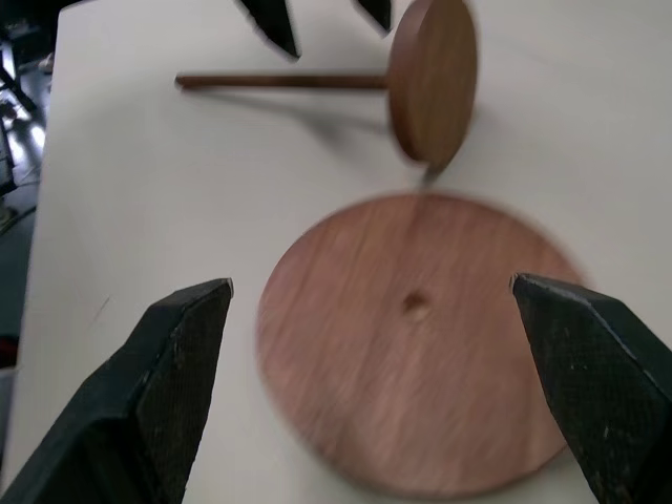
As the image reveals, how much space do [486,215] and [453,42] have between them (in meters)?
0.092

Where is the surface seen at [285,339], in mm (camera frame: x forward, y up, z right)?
(178, -38, -19)

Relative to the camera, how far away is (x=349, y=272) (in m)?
0.195

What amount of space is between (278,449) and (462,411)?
71 millimetres

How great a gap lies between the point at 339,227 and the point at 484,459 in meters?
0.122

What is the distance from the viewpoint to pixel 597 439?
6.9 centimetres

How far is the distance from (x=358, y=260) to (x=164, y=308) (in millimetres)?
132

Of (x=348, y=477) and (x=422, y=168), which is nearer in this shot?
(x=348, y=477)

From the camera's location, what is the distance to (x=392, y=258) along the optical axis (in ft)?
0.646

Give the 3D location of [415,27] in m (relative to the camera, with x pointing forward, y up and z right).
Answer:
(0.189, 0.103, 0.039)

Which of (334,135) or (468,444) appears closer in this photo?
(468,444)

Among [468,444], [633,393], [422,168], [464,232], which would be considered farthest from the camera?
[422,168]

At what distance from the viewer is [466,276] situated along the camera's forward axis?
0.184 meters

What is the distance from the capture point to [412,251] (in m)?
0.198

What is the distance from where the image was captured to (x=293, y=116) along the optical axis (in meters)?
0.304

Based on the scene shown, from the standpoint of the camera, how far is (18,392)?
0.199 m

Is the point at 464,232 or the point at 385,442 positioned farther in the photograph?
the point at 464,232

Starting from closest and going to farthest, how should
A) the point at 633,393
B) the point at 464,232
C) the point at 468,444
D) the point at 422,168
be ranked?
the point at 633,393 < the point at 468,444 < the point at 464,232 < the point at 422,168

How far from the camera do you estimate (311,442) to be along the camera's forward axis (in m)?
0.150

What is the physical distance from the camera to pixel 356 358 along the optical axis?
0.551ft

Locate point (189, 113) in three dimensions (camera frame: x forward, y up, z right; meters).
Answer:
(0.329, 0.110, -0.113)

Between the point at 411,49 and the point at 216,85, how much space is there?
0.191 meters

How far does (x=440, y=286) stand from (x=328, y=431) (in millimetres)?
78
